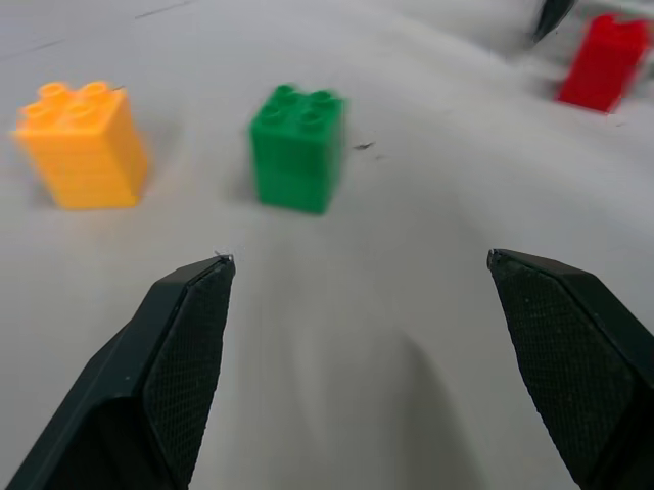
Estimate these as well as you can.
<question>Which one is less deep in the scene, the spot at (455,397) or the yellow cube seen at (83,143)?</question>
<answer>the spot at (455,397)</answer>
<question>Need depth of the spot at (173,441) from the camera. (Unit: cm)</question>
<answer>6.3 cm</answer>
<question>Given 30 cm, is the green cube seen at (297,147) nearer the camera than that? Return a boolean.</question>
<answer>true</answer>
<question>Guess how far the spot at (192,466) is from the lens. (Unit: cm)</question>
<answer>6.9 cm</answer>
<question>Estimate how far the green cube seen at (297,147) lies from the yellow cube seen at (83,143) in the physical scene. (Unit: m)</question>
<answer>0.077 m</answer>
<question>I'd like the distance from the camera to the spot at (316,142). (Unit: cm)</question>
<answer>14.0 cm</answer>
